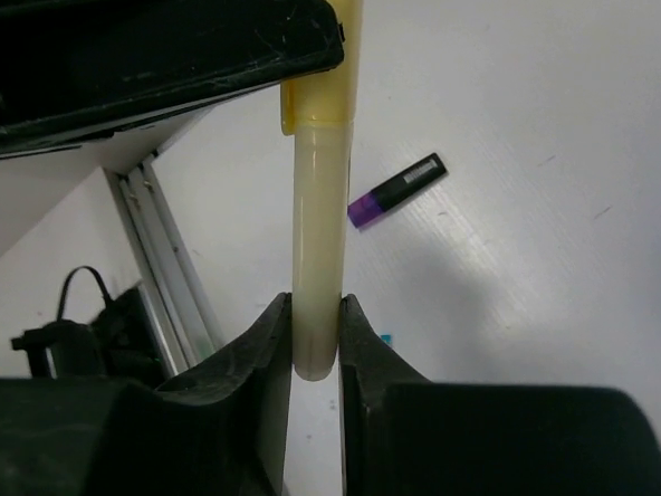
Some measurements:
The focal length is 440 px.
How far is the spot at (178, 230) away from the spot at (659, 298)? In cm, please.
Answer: 50.1 cm
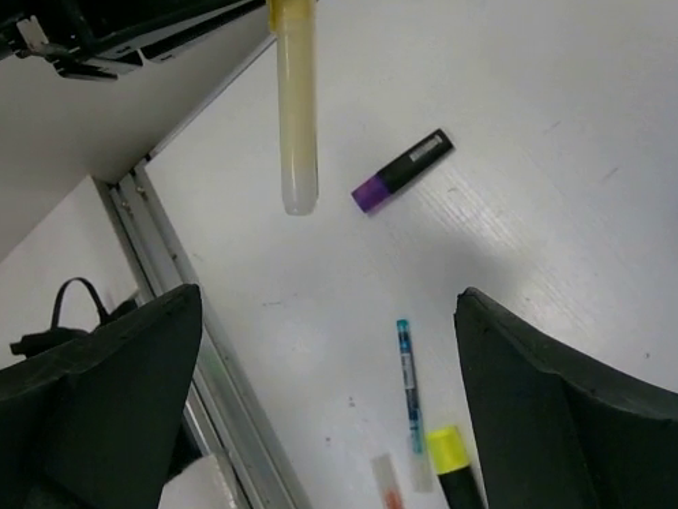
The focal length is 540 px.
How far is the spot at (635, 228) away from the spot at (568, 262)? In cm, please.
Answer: 5.7 cm
